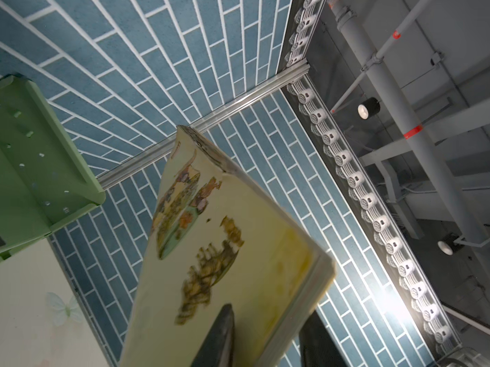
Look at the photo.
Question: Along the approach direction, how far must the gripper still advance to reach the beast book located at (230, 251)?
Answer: 16 mm or so.

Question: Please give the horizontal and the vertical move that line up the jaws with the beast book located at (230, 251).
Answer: Approximately 17 mm to the left and 12 mm up.

